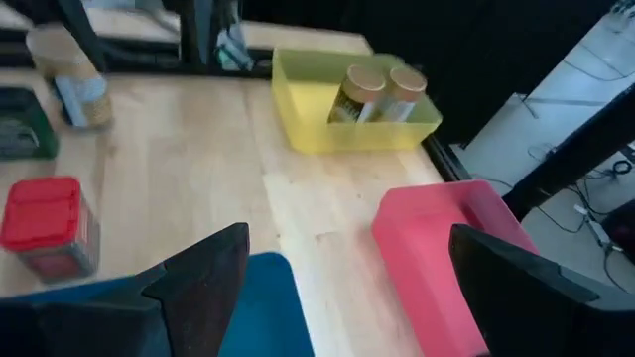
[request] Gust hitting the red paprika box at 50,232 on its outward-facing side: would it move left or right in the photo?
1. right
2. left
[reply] 1.
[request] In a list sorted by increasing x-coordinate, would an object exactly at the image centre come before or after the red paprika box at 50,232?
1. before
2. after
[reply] 2.
